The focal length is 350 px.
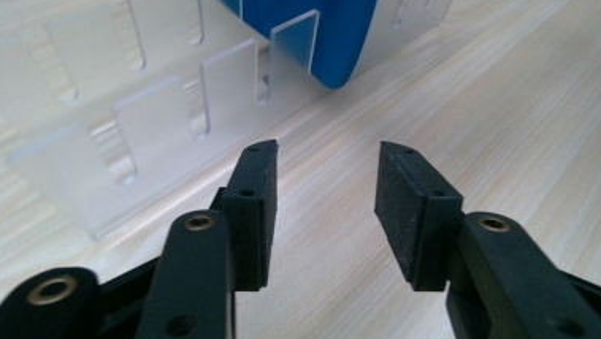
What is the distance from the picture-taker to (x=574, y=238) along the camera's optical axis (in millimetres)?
181

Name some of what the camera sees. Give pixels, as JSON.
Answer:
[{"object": "clear slotted acrylic rack", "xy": [127, 130]}]

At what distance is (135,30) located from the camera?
0.645ft

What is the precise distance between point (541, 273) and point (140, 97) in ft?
0.443

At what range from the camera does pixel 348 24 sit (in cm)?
16.8

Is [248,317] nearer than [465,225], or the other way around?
[465,225]

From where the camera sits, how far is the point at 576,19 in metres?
0.304

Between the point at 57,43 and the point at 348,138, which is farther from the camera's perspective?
the point at 348,138

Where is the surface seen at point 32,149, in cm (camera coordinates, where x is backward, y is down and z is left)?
(-11.7, -0.7, 9.0)

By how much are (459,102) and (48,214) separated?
0.255 meters

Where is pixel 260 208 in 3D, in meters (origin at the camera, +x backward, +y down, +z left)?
(-0.079, 0.009, 0.009)

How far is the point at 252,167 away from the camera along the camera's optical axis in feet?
0.308

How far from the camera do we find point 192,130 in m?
0.167

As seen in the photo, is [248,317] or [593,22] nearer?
[248,317]

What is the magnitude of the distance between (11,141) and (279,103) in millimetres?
157

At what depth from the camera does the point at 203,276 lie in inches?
2.36

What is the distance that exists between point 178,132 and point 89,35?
0.067 meters

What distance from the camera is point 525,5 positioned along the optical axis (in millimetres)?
312
